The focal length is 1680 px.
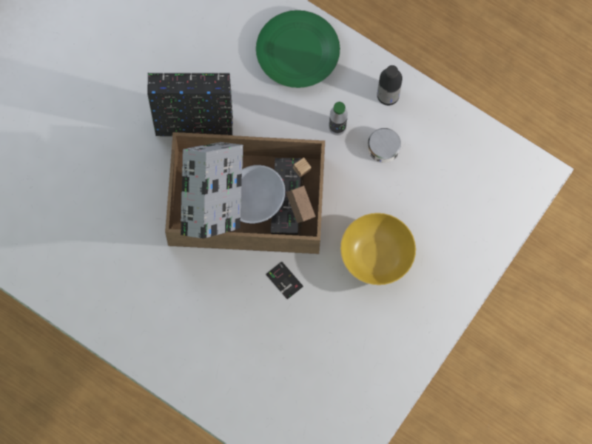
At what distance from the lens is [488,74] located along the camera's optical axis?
537.7cm

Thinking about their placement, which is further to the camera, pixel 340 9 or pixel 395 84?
pixel 340 9

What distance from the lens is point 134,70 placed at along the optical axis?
4365 mm

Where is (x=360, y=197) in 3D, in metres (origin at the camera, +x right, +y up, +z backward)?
(0.164, 0.063, -4.267)

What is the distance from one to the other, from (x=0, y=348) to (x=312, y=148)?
4.588 feet

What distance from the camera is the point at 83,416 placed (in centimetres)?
503.0

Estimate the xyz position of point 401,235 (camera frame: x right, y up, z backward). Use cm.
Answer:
(26.4, -3.4, -420.8)

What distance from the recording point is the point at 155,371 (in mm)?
4127

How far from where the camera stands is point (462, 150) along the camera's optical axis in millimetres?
4308

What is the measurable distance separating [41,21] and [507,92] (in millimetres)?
1647

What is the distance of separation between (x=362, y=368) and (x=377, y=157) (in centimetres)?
54.1

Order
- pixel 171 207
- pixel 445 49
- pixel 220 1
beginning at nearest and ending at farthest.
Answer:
pixel 171 207 < pixel 220 1 < pixel 445 49

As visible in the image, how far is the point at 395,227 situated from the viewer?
4.210 meters

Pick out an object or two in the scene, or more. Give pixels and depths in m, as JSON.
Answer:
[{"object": "block", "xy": [302, 167], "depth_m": 4.169}, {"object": "box", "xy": [211, 189], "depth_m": 3.990}]

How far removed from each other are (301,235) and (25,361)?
1.248 m

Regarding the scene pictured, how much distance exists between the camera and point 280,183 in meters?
4.149

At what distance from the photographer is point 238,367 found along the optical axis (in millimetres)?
4132
